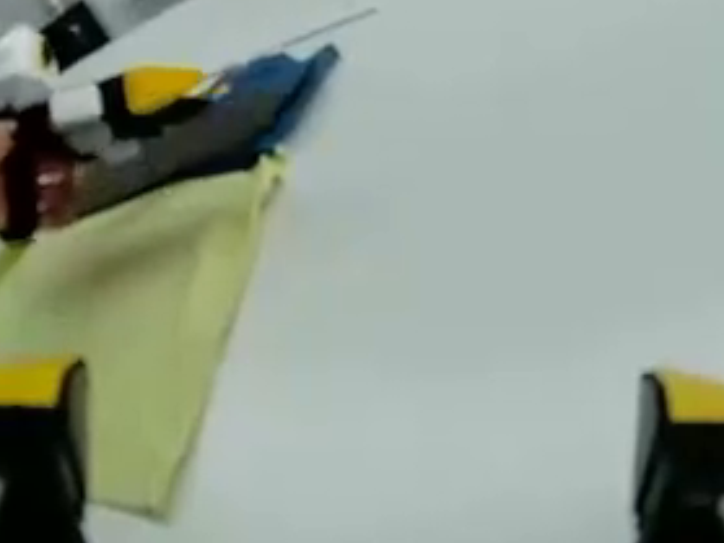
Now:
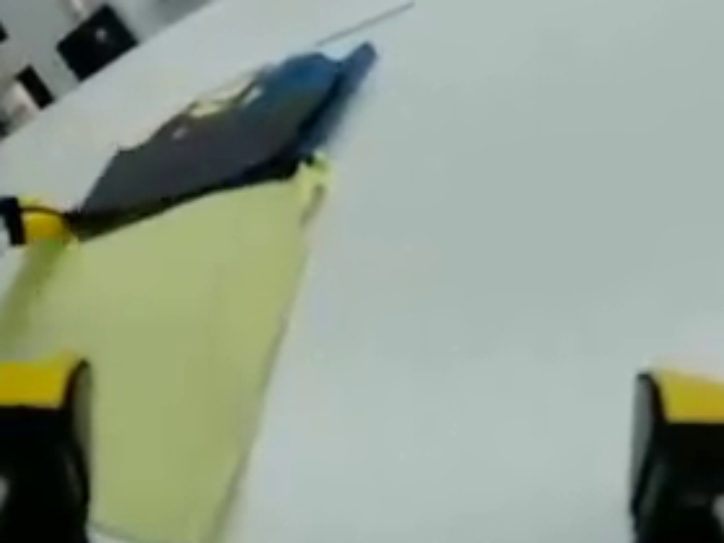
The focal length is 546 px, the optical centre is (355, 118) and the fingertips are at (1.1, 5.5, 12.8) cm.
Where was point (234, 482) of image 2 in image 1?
[189, 444]
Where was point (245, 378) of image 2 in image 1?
[200, 353]
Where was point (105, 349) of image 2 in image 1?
[73, 331]
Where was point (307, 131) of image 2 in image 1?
[270, 126]
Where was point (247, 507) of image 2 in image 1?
[201, 466]
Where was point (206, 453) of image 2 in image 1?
[163, 420]
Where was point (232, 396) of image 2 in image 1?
[188, 369]
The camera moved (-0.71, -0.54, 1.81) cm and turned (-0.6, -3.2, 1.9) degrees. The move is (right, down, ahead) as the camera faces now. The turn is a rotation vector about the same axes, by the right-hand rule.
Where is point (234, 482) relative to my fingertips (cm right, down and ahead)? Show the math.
In image 1: (189, 444)
Lens distortion: too large to triangulate
Estimated depth ≈ 17.8 cm
Right of the camera ≈ -4.8 cm
Down from the camera ≈ 14.4 cm
From the fingertips = (right, down, depth) − fingertips = (-4.8, 14.4, 17.8) − (1.1, 5.5, 12.8) = (-5.9, 8.9, 5.0) cm
Between the fingers? no
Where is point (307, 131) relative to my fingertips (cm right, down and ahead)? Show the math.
In image 1: (270, 126)
Lens distortion: small
With the camera's turn undone = (270, 126) rotated by (0.6, 3.2, -1.9) degrees = (301, 123)
Parallax in y = 123 − 131 = -8 px, too small to triangulate
Estimated depth ≈ 38.3 cm
Right of the camera = (x − centre x) × depth / focal length = (307 − 355) × 38.3 / 546 = -3.4 cm
Down from the camera = (y − centre y) × depth / focal length = (131 − 118) × 38.3 / 546 = 0.9 cm
From the fingertips = (right, down, depth) − fingertips = (-3.4, 0.9, 38.3) − (1.1, 5.5, 12.8) = (-4.5, -4.6, 25.5) cm
Between the fingers? no
